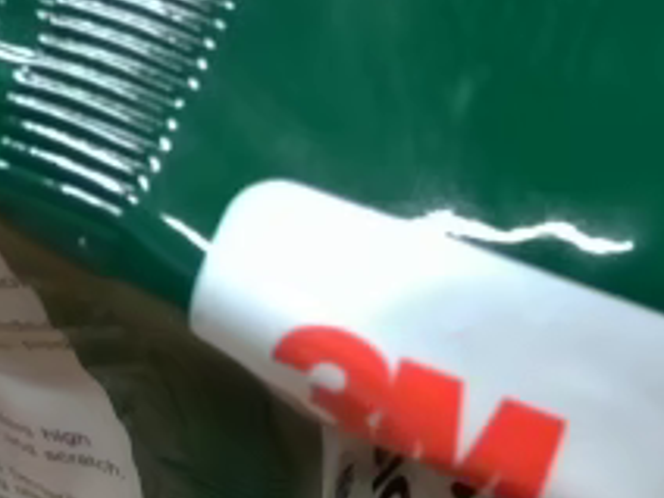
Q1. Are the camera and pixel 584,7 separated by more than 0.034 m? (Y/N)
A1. Y.

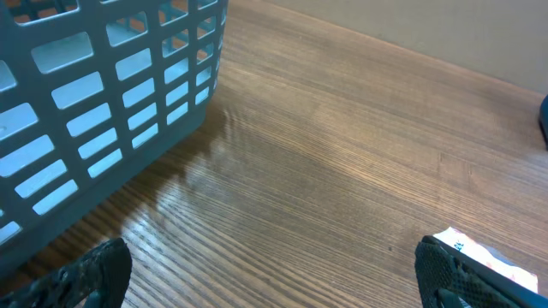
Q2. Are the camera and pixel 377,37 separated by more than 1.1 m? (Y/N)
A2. N.

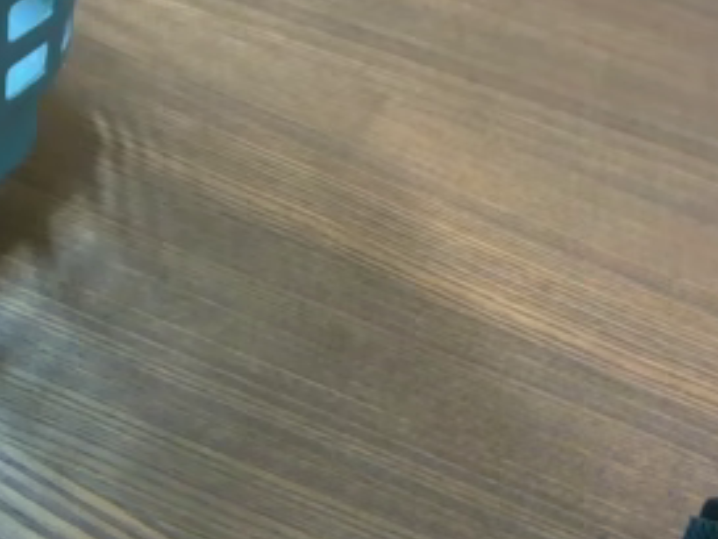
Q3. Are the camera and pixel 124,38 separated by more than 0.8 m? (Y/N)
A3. N.

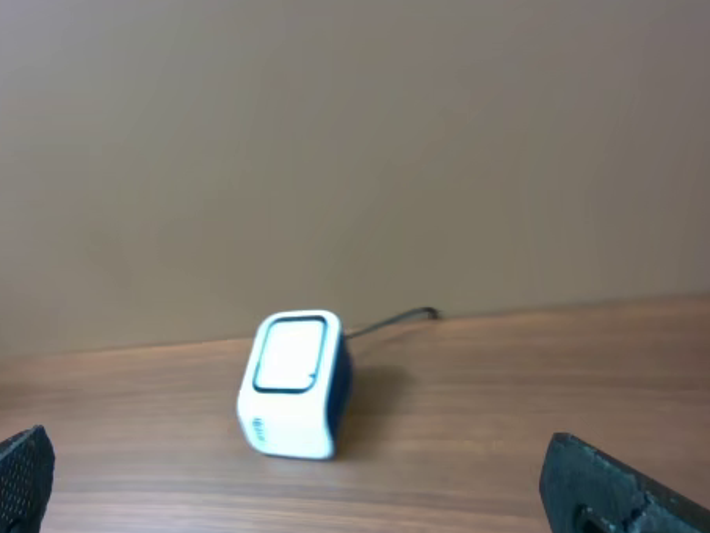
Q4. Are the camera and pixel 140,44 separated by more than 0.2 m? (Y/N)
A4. Y.

